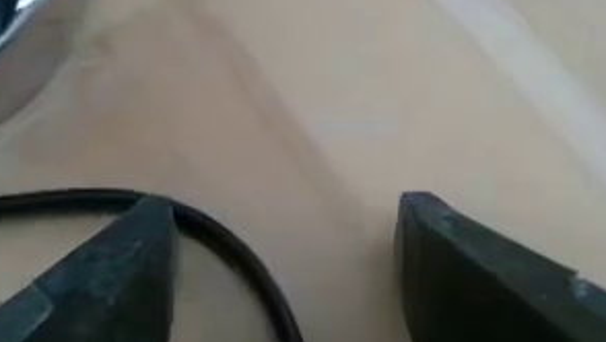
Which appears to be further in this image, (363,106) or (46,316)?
(363,106)

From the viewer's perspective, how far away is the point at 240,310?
0.106 metres

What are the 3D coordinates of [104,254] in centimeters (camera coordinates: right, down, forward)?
(-2.4, 1.0, 8.0)

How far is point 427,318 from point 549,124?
46mm

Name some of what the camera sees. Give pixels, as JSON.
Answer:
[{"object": "thin black cord", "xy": [240, 256]}]

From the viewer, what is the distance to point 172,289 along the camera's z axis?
9.8 cm

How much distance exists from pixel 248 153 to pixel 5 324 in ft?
0.194

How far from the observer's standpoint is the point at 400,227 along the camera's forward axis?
0.369ft

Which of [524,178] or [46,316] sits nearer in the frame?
[46,316]

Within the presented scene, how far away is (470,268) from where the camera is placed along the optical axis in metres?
0.085

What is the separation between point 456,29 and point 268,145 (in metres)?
0.044

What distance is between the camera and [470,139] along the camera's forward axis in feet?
0.397

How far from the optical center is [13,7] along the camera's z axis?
111 mm

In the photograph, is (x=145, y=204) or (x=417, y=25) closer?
(x=145, y=204)

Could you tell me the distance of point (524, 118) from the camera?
124 mm

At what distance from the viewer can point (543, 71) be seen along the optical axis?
0.420 feet

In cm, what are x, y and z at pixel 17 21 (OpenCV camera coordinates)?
(-5.0, -2.6, 11.2)

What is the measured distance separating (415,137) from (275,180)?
0.086 feet
